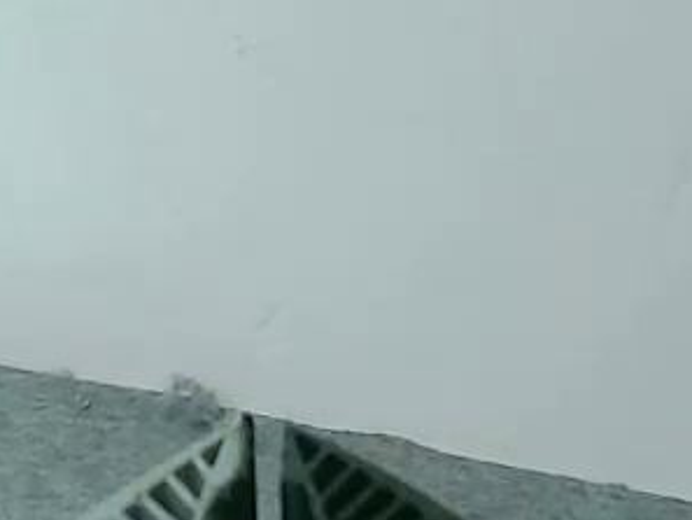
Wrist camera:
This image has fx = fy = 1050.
**What is the distance between the camera and pixel x=131, y=220?
[A] 96.6cm
[B] 50.9cm
[C] 183.3cm
[D] 348.0cm**
[B] 50.9cm

**Give an estimate of the distance between pixel x=8, y=439 and pixel x=665, y=61.
[A] 15.5cm
[B] 22.6cm
[C] 33.0cm
[D] 10.7cm**
[C] 33.0cm

**Between pixel x=665, y=61 and pixel x=133, y=343, how much farther out is the latter?
[A] 21.5cm
[B] 9.8cm
[C] 4.5cm**
[B] 9.8cm

**Say the depth of pixel x=110, y=357.
[A] 53.4cm
[B] 83.5cm**
[A] 53.4cm

**Please tell me the depth of pixel x=311, y=292 as seen from the camera.
[A] 49.7cm
[B] 30.5cm**
[A] 49.7cm

**Report the point-to-point distance between pixel x=131, y=220 and pixel x=110, y=357.
[A] 7.5cm
[B] 15.3cm
[C] 1.8cm
[D] 3.7cm**
[A] 7.5cm

**Quick one: depth of pixel x=8, y=439?
[A] 11.8cm
[B] 47.7cm
[C] 18.8cm
[D] 30.0cm**
[B] 47.7cm

**Given 100cm, is pixel x=22, y=392 nearer the camera than that?
[A] No
[B] Yes**
[B] Yes

